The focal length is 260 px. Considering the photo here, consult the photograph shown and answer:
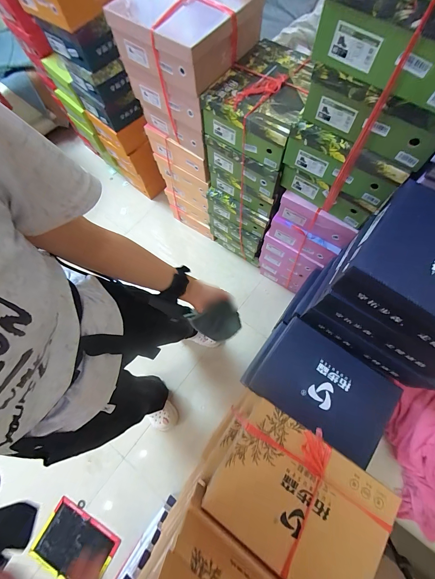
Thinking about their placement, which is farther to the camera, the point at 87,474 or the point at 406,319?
the point at 87,474

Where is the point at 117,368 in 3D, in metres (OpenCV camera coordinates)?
(-0.165, 0.129, 0.448)

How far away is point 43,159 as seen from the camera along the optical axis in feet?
0.681

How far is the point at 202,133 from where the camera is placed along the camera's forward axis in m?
0.802

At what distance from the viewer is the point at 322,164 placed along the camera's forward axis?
60.6 cm

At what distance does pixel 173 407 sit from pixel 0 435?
102.6 cm

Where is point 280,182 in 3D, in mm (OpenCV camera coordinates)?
(203, -344, 795)

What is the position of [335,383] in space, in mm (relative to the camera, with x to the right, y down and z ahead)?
(312, 241, 687)

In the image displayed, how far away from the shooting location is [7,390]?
0.236 metres

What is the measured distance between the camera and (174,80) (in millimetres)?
682

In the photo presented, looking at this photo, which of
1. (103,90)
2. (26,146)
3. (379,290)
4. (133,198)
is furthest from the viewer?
(133,198)

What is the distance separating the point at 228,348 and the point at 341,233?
0.762 m

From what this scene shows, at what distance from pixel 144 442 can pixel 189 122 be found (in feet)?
4.378

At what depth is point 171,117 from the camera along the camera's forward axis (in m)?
0.832

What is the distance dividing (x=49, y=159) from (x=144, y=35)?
2.213 feet

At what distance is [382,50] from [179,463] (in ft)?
4.771

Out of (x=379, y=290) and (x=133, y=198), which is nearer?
(x=379, y=290)

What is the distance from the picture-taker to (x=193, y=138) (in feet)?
2.787

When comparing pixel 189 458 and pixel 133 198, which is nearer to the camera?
pixel 189 458

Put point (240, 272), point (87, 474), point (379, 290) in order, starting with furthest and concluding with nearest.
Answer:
point (240, 272) > point (87, 474) > point (379, 290)

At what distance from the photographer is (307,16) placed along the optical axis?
957mm

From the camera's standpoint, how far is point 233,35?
640 mm

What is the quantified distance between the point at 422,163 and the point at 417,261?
229 mm
